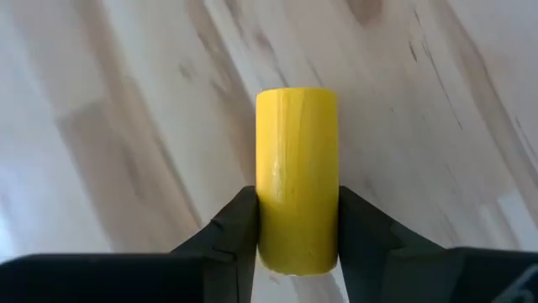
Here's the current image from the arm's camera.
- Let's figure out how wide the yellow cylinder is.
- 1.1 inches
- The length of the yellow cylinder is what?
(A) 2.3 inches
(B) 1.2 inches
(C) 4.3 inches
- (A) 2.3 inches
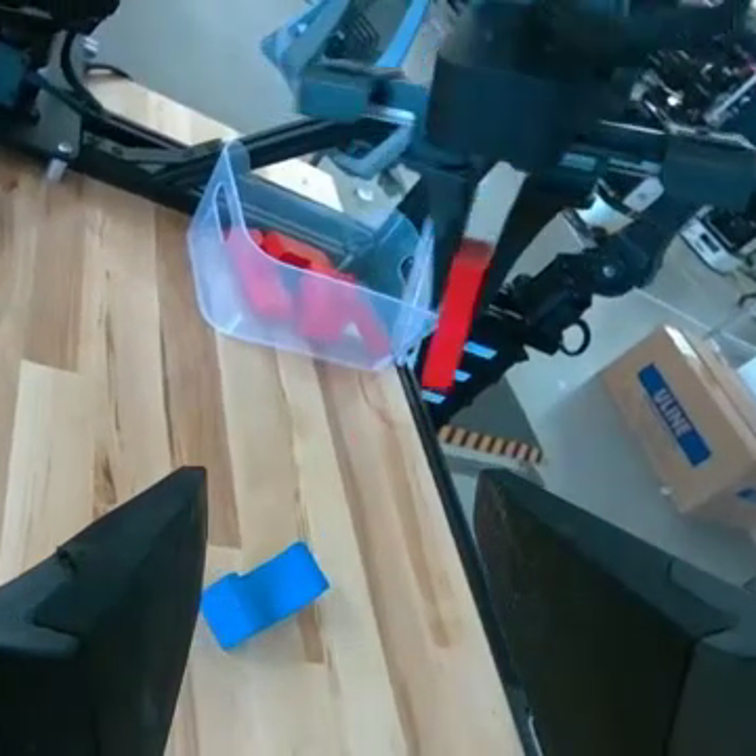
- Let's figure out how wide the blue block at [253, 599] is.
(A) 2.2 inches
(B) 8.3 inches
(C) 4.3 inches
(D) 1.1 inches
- (D) 1.1 inches
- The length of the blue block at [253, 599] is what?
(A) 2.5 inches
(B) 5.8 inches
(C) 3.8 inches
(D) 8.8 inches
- (A) 2.5 inches
